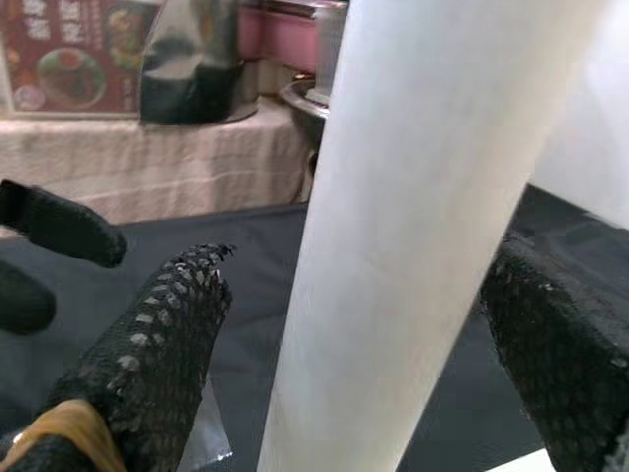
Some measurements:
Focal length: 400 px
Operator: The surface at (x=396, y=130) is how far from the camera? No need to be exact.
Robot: ~2 inches
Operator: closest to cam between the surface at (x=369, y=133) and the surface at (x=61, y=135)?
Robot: the surface at (x=369, y=133)
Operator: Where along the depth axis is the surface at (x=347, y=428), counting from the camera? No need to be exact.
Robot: ~3 inches
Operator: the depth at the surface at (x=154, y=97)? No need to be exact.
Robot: ~25 inches
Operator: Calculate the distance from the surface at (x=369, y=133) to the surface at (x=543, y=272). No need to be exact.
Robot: ~2 inches
